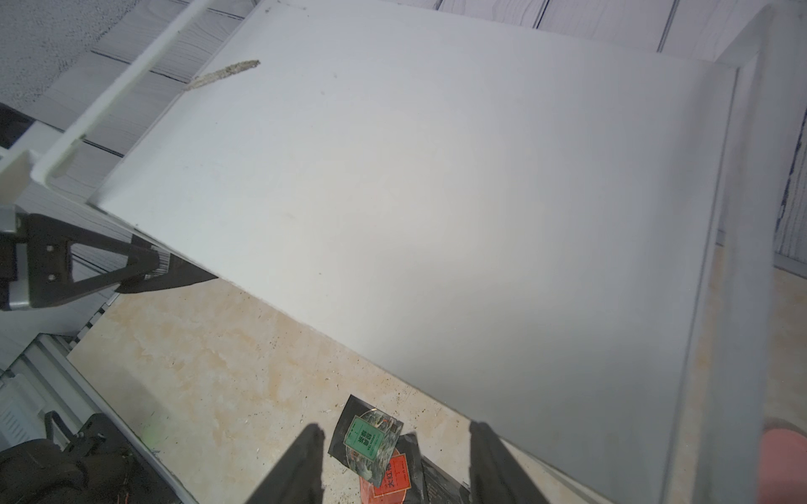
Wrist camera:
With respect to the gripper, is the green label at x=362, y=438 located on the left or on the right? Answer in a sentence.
Measured against the claw, the green label at x=362, y=438 lies left.
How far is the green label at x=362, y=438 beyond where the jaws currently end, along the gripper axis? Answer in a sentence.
Along the tool axis, the green label at x=362, y=438 sits beyond the tool tip by 192 mm.
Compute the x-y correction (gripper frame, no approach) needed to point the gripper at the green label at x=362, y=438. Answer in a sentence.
Aligning the claw with the green label at x=362, y=438 in the tool frame takes 51 mm left and 287 mm down.
